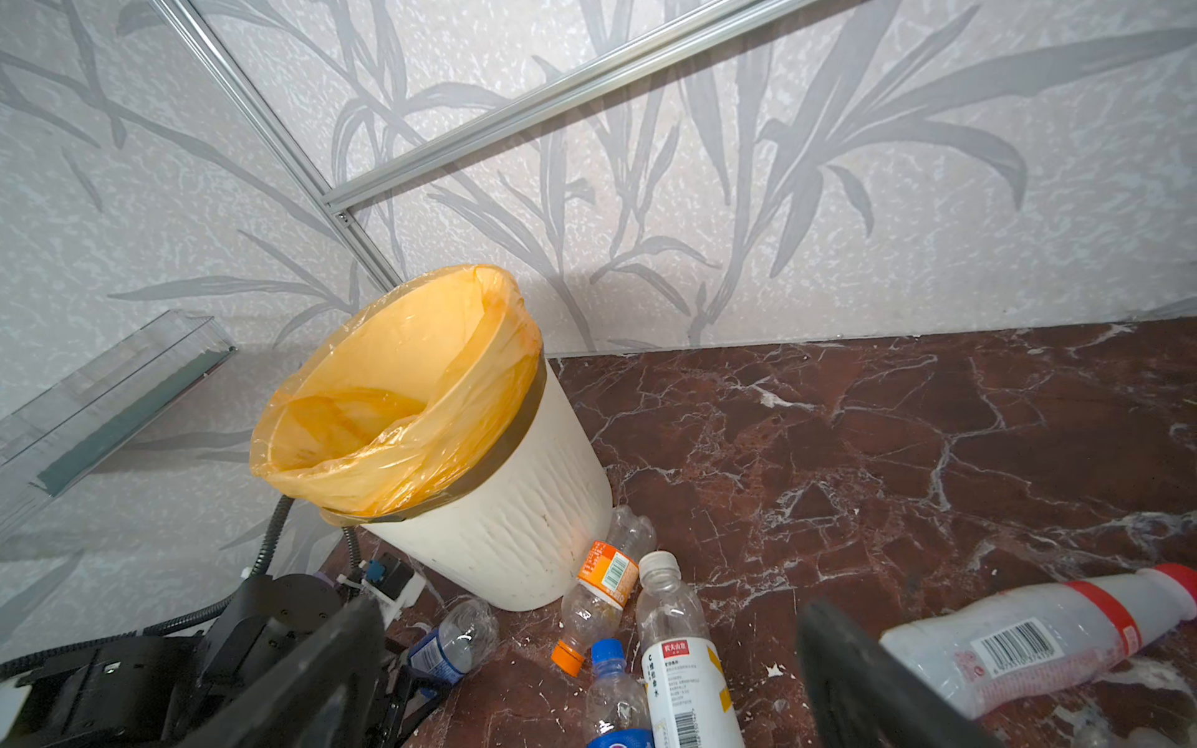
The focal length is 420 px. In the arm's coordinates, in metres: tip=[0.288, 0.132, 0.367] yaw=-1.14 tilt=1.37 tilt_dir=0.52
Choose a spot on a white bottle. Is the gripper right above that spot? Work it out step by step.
White bottle: pixel (1032, 640)
Where the gripper would land: below the picture
Offset right in the picture ≈ 0.185 m
Offset up in the picture ≈ 0.072 m
Picture right, in the arm's axes = (cos(yaw), sin(yaw)) = (cos(-1.14), sin(-1.14)) = (0.418, -0.909)
Picture up, in the arm's axes = (-sin(yaw), cos(yaw)) = (0.909, 0.418)
Move = offset right × picture right + offset up × picture up = 0.185 × (0.418, -0.909) + 0.072 × (0.909, 0.418) = (0.143, -0.138) m
New position = tip + move = (0.288, 0.132) + (0.143, -0.138) = (0.431, -0.006) m
Distance to move = √(0.143² + (-0.138)²) = 0.199 m
Lined up (within 0.02 m)? 0.199 ≥ 0.02, so no
